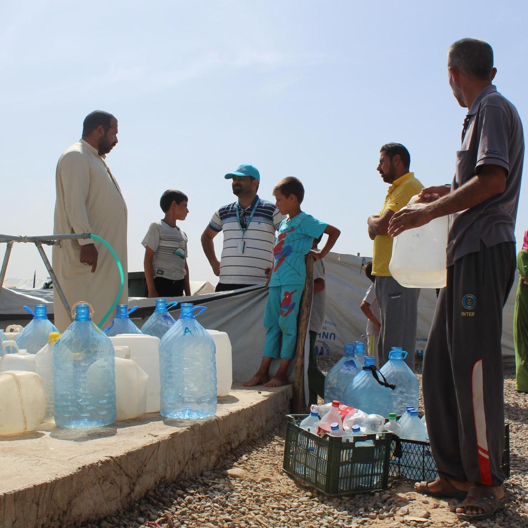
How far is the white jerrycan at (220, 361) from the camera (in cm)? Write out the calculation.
Edges: (218, 330), (228, 394)
Actual span ~ 39.5 cm
Span in pixels = sqrt((228 - 218)**2 + (394 - 330)**2) = 65 px
Focal length ~ 610 px
Distance from the camera = focal length * actual span / span in pixels = 610 * 39.5 / 65 = 370.7 cm
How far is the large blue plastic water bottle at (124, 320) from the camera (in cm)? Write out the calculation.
Edges: (104, 332), (142, 332)
Actual span ~ 20.9 cm
Span in pixels = 142 - 104 = 38 px
Distance from the camera = focal length * actual span / span in pixels = 610 * 20.9 / 38 = 335.5 cm
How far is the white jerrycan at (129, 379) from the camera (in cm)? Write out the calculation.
Edges: (127, 346), (130, 418)
Actual span ~ 33.5 cm
Span in pixels = sqrt((130 - 127)**2 + (418 - 346)**2) = 72 px
Distance from the camera = focal length * actual span / span in pixels = 610 * 33.5 / 72 = 283.8 cm
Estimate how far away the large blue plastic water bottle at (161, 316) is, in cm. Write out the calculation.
Edges: (173, 301), (154, 336)
Actual span ~ 25.5 cm
Span in pixels = sqrt((173 - 154)**2 + (336 - 301)**2) = 40 px
Distance from the camera = focal length * actual span / span in pixels = 610 * 25.5 / 40 = 388.9 cm
